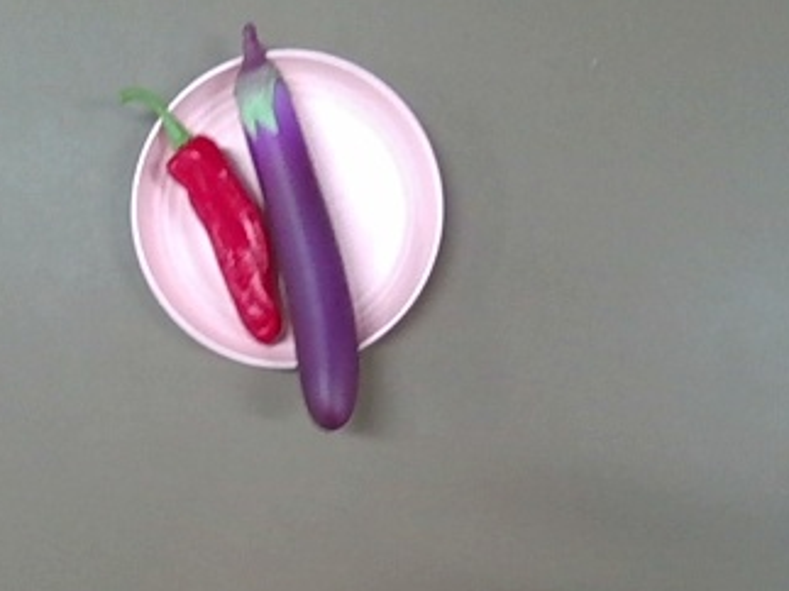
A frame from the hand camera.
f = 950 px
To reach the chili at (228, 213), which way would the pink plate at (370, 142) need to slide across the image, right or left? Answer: left
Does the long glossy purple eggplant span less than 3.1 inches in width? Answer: yes
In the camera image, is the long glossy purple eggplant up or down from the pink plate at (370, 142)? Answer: down
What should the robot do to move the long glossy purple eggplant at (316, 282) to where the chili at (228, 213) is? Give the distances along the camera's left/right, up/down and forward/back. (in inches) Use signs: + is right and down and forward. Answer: -2, -2, 1
